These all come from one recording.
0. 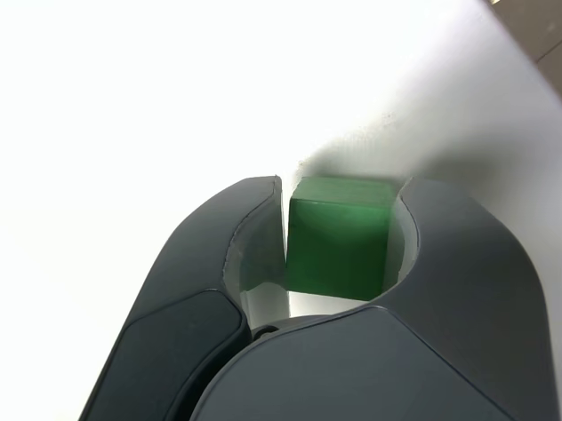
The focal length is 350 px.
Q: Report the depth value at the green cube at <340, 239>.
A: 121 millimetres
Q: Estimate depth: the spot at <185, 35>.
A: 173 millimetres
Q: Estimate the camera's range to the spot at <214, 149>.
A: 191 millimetres
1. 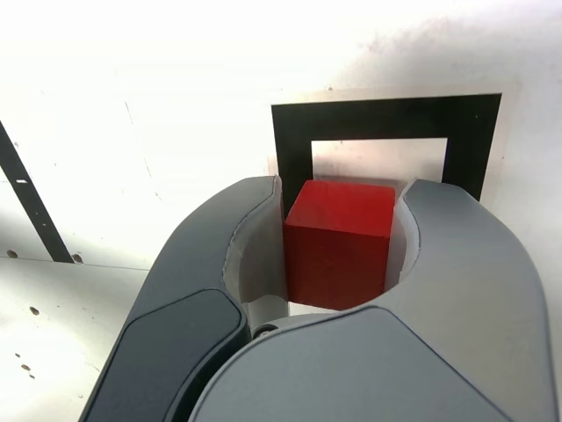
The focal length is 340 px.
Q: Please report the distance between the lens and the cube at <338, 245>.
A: 122 millimetres
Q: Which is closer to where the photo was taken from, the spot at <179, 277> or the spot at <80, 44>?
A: The spot at <179, 277>
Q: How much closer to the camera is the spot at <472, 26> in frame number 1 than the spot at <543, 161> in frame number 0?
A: 33 millimetres
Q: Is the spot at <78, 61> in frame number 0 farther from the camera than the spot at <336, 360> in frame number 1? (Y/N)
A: Y
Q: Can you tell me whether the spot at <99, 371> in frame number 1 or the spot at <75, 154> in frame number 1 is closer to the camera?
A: The spot at <75, 154> in frame number 1
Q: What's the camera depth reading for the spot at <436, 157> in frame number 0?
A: 171 millimetres
